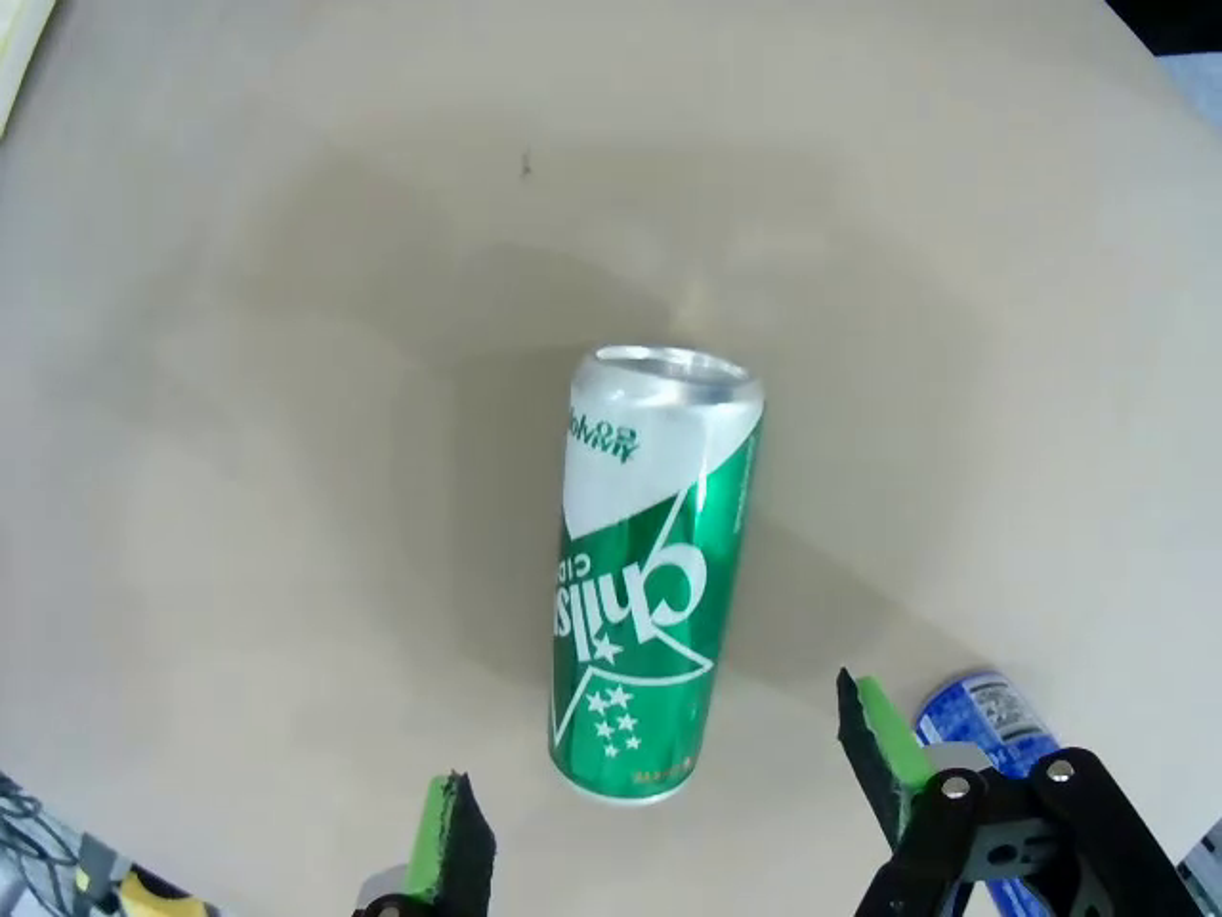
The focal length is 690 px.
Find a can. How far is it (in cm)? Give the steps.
Position in the image: (650, 574)
Edges: (558, 567), (735, 582)
Span in the image = sqrt((735 - 558)^2 + (582 - 567)^2) = 178 px
Real span ≈ 5.0 cm
Distance from the camera = focal length * real span / span in the image = 690 * 5.0 / 178 = 19.4 cm
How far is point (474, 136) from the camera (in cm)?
17.8
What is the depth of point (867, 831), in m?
0.306
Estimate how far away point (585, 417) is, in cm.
17.9
